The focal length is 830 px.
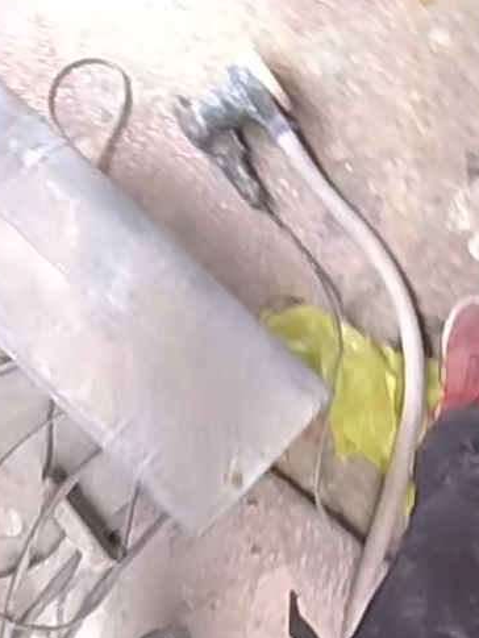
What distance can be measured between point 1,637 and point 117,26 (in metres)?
1.052

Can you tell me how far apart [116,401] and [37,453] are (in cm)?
42.8

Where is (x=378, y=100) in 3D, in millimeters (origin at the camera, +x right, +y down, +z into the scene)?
(245, -387, 1454)

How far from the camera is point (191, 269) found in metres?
1.061

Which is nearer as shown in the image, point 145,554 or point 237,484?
point 237,484

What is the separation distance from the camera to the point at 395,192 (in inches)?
57.01

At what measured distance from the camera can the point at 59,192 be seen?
1.082m

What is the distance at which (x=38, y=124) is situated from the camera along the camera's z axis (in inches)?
43.53

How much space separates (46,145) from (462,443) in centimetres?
66.8

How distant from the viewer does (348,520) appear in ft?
4.587

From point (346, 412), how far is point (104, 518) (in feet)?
1.422

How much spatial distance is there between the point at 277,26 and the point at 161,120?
10.57 inches

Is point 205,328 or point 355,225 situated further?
point 355,225

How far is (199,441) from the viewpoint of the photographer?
1039mm

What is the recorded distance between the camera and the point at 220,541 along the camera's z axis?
140.4cm

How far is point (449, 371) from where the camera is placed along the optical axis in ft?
4.204

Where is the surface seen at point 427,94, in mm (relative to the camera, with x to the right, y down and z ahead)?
(331, -399, 1454)

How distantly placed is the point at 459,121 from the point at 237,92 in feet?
1.322

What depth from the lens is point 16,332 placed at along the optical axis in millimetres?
1064

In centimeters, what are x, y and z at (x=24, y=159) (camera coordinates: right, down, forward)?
(-28.3, -21.0, 108.7)

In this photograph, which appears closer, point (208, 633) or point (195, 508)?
point (195, 508)
